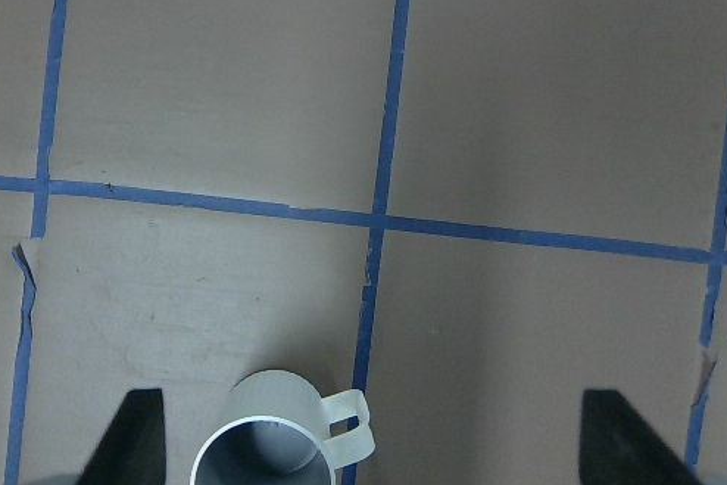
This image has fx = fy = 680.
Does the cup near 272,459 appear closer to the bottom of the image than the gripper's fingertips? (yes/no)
yes
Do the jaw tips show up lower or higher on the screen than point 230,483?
higher
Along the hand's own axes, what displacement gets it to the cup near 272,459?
4.2 cm to the left, 19.0 cm down, 30.9 cm forward
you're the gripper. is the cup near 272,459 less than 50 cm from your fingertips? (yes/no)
yes
